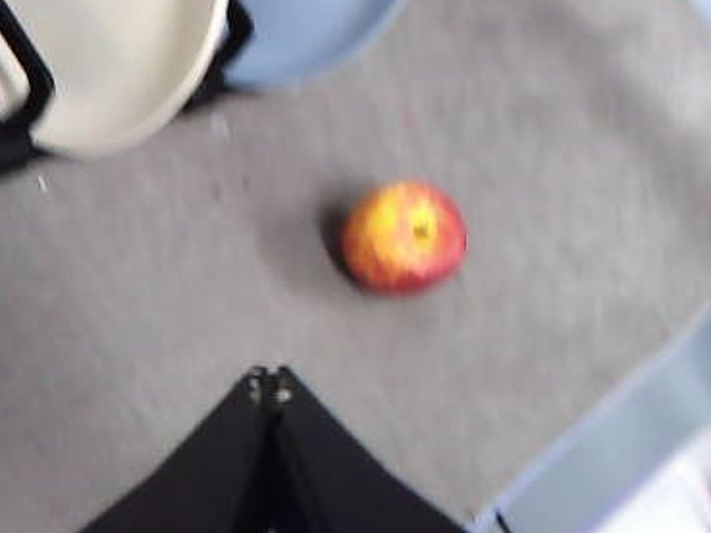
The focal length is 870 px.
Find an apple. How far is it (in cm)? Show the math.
Location: (401, 239)
Edge pixels: (342, 237), (465, 237)
Apparent span = 465 − 342 = 123 px
Actual span ≈ 7.5 cm
Depth = focal length × actual span / apparent span = 870 × 7.5 / 123 = 53.0 cm
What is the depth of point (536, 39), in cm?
77.0
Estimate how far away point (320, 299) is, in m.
0.550
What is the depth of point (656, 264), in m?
0.691
